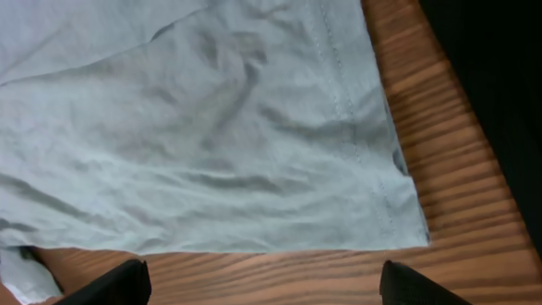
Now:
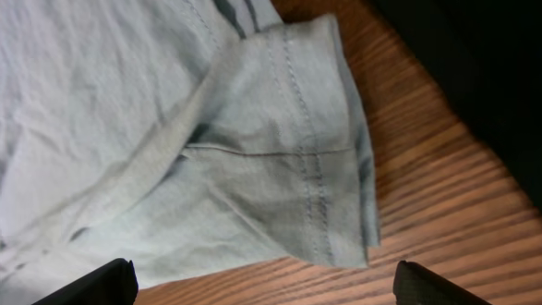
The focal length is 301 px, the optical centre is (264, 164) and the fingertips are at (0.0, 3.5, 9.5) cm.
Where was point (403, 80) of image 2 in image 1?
[400, 18]
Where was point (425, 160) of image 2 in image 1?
[406, 94]
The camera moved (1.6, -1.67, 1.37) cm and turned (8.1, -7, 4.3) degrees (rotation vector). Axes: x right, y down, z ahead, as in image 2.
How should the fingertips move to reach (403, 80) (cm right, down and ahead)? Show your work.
Same point in image 1: (400, 18)
Lens distortion: small
Without the rotation = (400, 18) rotated by (-8.1, 7, -4.3) degrees = (427, 50)
Shift in y = 50 - 80 = -30 px
Pixels from centre = 50 - 164 = -114 px
Depth = (focal length * move down - pixels from centre * move ahead) / shift = (301 * (-1.67) - (-114) * 1.37) / (-30) = (-502.67 - (-156.18)) / (-30) = -346.49 / (-30) = 11.5 cm
Right of the camera = (x - centre x) * depth / focal length = (403 - 264) * 11.5 / 301 = 5.3 cm
Down from the camera = (y - centre y) * depth / focal length = (80 - 164) * 11.5 / 301 = -3.2 cm
Offset = (right, down, depth) - fingertips = (5.3, -3.2, 11.5) - (0.0, 3.5, 9.5) = (5.3, -6.7, 2.0) cm
Would closing now pinch that exact spot? no
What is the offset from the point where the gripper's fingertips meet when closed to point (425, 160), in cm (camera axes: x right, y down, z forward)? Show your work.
Same point in image 1: (406, 94)
Lens distortion: small
Without the rotation = (406, 94) rotated by (-8.1, 7, -4.3) degrees = (445, 122)
Shift in y = 122 - 160 = -38 px
Pixels from centre = 122 - 164 = -42 px
Depth = (focal length * move down - pixels from centre * move ahead) / shift = (301 * (-1.67) - (-42) * 1.37) / (-38) = (-502.67 - (-57.54)) / (-38) = -445.13 / (-38) = 11.7 cm
Right of the camera = (x - centre x) * depth / focal length = (425 - 264) * 11.7 / 301 = 6.3 cm
Down from the camera = (y - centre y) * depth / focal length = (160 - 164) * 11.7 / 301 = -0.2 cm
Offset = (right, down, depth) - fingertips = (6.3, -0.2, 11.7) - (0.0, 3.5, 9.5) = (6.3, -3.7, 2.2) cm
Would closing now pinch that exact spot? no
